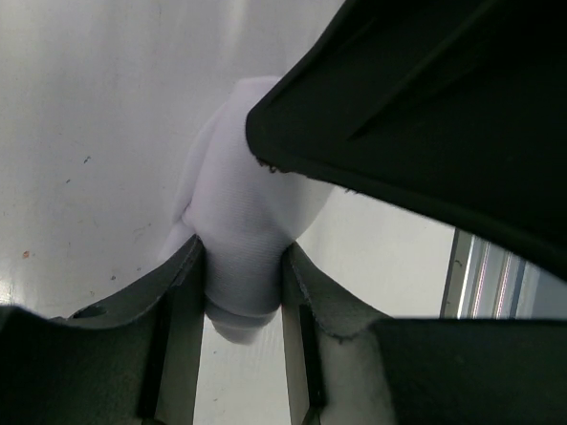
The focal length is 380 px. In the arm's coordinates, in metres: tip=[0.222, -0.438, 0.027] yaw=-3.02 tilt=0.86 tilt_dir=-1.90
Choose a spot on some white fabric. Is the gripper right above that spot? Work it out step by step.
White fabric: pixel (247, 212)
Spot straight below the gripper: (244, 242)
Offset right in the picture ≈ -0.009 m
Offset up in the picture ≈ 0.016 m
Picture right, in the arm's axes = (cos(yaw), sin(yaw)) = (cos(-3.02), sin(-3.02)) = (-0.993, -0.121)
Picture up, in the arm's axes = (-sin(yaw), cos(yaw)) = (0.121, -0.993)
Move = offset right × picture right + offset up × picture up = -0.009 × (-0.993, -0.121) + 0.016 × (0.121, -0.993) = (0.011, -0.015) m
Goal = tip + move = (0.222, -0.438) + (0.011, -0.015) = (0.233, -0.453) m
Length of the move = √(0.011² + (-0.015)²) = 0.019 m
Lined up (within 0.02 m)? 0.019 < 0.02, so yes
